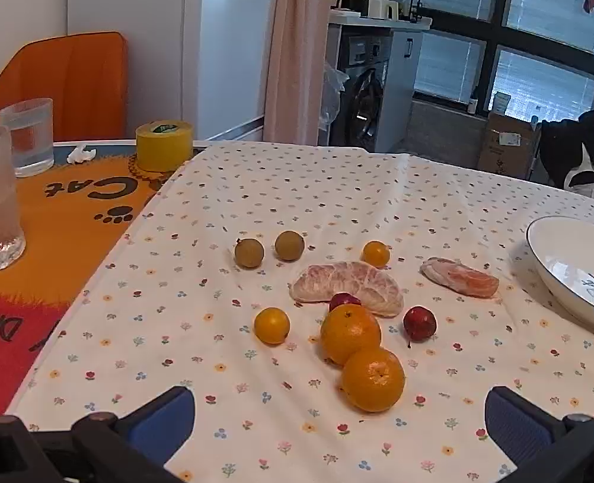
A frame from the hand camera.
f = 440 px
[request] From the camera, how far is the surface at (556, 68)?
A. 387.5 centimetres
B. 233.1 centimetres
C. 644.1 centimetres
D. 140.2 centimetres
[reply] B. 233.1 centimetres
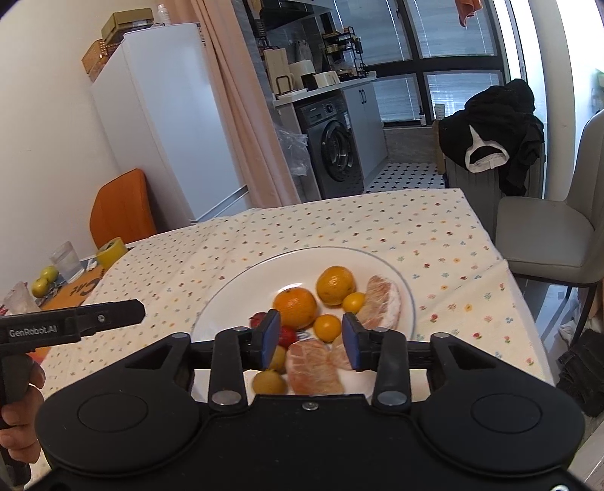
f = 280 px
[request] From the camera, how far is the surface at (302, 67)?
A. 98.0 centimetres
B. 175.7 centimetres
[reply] B. 175.7 centimetres
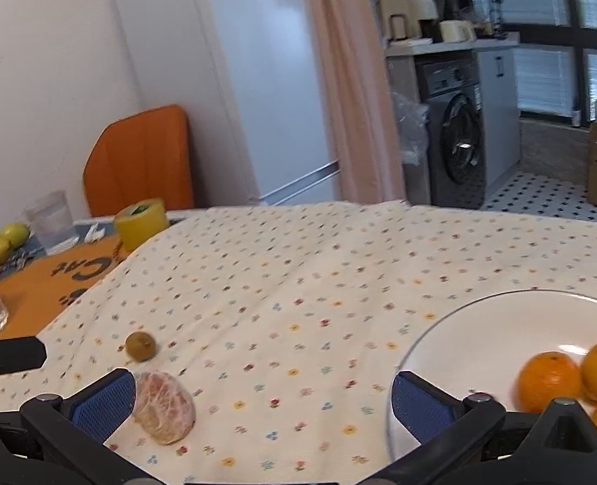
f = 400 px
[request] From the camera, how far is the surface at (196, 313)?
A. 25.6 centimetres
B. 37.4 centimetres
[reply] B. 37.4 centimetres
